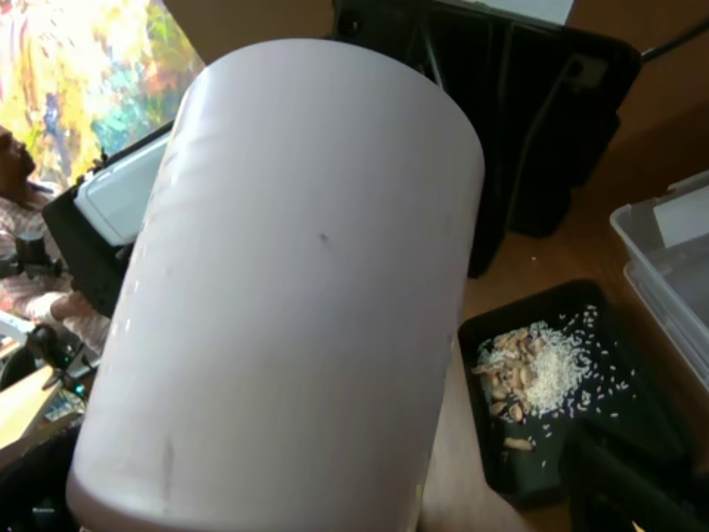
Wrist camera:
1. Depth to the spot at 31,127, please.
237.9 centimeters
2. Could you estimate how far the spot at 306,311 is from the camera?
6.9 centimeters
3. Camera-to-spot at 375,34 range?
15.5 centimeters
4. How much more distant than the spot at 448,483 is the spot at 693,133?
27.6 centimeters
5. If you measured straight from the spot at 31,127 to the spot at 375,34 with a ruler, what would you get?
287.2 centimeters
